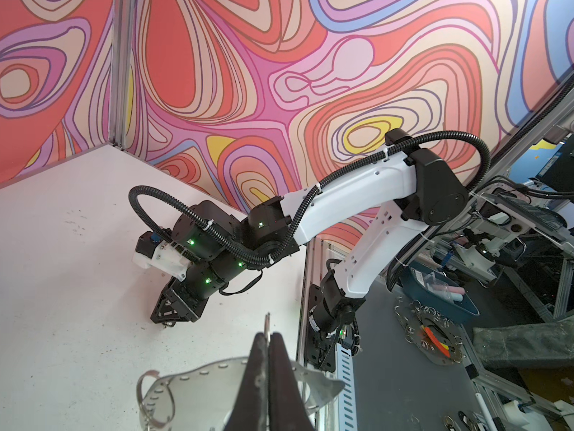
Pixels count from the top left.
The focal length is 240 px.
What is the depth value of pixel (492, 165)? Approx. 65.3 cm.
Report the depth value at pixel (193, 295). Approx. 37.7 cm.
For this image, is pixel (465, 342) less than 50 cm away from the camera? No.
Work out how far pixel (73, 299) is from the camera's viewpoint. Approx. 38.8 cm.
Tell me how far into the scene pixel (100, 306) sits, measured from the camera. Approx. 40.1 cm.
